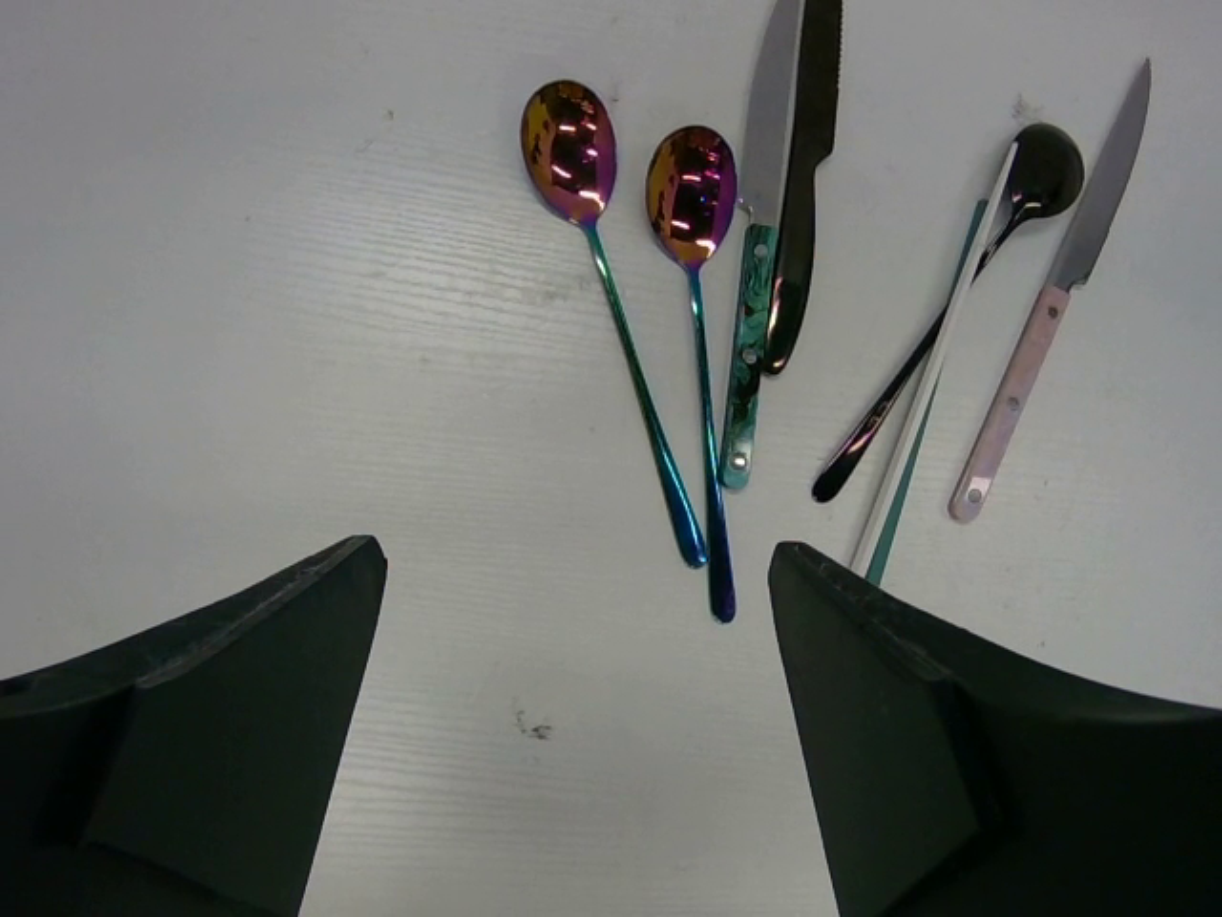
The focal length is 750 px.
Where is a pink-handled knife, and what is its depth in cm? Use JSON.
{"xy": [1075, 262], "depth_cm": 33.9}
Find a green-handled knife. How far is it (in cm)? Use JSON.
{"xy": [766, 144], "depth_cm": 32.6}
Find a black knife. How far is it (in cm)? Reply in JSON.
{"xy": [816, 96], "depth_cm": 32.6}
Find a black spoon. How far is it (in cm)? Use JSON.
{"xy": [1045, 172], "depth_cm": 33.0}
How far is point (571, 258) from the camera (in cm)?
31.7
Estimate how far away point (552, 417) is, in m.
0.316
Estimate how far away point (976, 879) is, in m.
0.072
